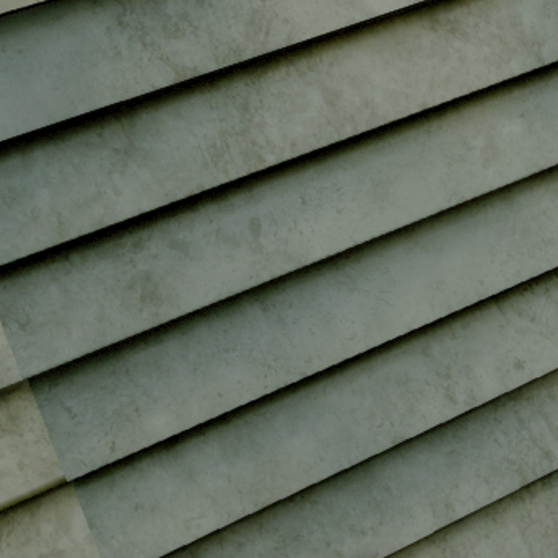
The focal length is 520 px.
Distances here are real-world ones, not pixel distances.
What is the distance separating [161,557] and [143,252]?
2.33 feet

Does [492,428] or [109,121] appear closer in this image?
[109,121]

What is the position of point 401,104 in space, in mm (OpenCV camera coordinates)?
(299, -427, 1200)

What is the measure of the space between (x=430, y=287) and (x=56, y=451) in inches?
36.9

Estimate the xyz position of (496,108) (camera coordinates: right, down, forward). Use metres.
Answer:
(0.56, -0.44, 1.23)

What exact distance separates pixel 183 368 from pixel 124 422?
17 centimetres

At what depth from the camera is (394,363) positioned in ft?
4.34

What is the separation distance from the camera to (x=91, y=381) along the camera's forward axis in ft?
4.16

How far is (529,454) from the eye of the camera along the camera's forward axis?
4.56 ft

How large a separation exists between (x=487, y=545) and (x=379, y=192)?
0.96 metres

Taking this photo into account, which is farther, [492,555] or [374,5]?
[492,555]

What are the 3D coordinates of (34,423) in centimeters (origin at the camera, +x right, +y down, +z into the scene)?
(-53, 31, 127)

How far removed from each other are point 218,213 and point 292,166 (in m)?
0.21

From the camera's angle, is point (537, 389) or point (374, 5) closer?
point (374, 5)

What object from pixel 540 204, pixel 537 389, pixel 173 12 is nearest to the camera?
pixel 173 12

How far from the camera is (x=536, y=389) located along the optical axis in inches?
54.0

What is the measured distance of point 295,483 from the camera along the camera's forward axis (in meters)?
1.34

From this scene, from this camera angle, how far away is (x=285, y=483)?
1.34 meters

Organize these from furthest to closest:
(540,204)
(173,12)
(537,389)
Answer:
1. (537,389)
2. (540,204)
3. (173,12)

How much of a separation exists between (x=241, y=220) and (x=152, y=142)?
27 centimetres

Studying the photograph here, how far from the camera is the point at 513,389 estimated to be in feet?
4.49

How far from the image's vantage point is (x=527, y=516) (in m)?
1.43

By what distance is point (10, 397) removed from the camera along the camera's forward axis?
126cm
